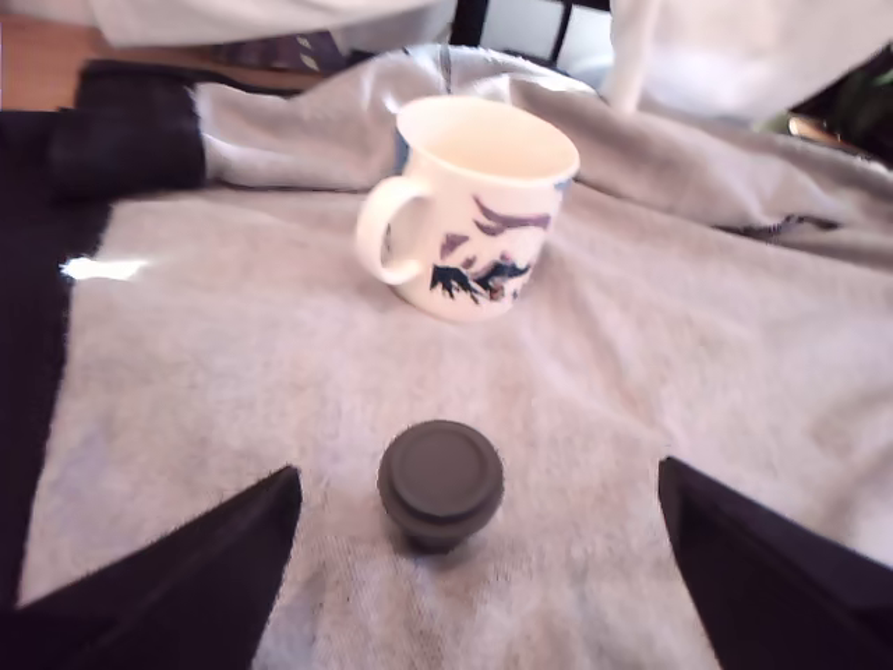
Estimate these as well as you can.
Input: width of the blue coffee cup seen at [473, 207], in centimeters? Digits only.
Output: 7.0
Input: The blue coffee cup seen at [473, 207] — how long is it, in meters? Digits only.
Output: 0.104
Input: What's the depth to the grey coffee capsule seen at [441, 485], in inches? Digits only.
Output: 7.0
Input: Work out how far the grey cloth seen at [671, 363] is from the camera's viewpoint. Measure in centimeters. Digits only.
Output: 30.0
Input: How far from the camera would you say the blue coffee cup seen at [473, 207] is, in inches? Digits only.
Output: 10.0
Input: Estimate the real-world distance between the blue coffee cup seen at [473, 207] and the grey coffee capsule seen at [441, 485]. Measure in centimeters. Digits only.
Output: 12.2
